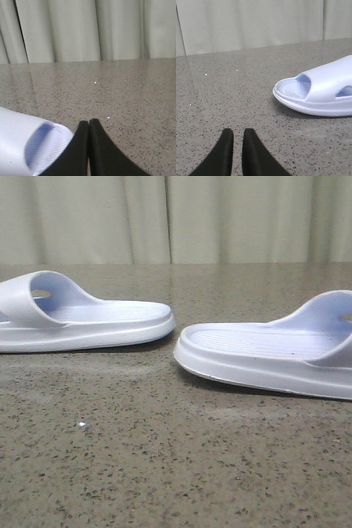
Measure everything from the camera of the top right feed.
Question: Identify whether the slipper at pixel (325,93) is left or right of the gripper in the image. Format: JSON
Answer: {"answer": "right"}

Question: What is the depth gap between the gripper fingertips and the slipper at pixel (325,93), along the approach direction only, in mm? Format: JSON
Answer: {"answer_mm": 128}

